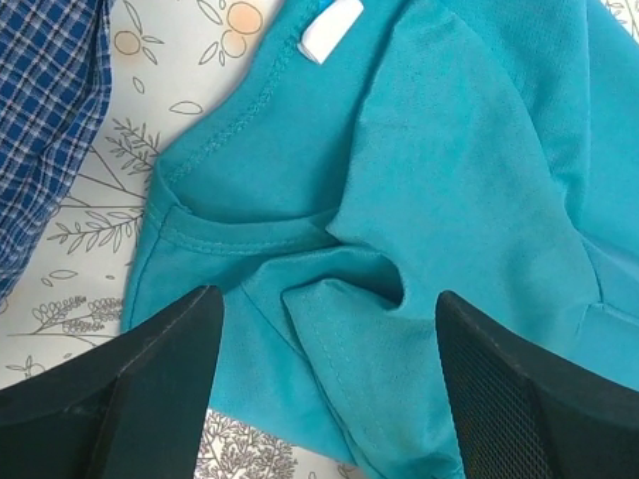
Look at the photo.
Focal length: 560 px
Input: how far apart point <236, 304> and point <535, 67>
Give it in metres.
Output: My estimate is 0.154 m.
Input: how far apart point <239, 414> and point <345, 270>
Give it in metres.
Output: My estimate is 0.076 m.
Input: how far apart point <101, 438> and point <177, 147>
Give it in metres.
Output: My estimate is 0.141 m.
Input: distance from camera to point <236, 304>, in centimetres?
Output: 21.5 cm.
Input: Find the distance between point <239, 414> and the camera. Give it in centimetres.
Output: 23.2 cm or so.
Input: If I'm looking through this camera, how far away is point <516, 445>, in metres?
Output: Estimated at 0.083 m.
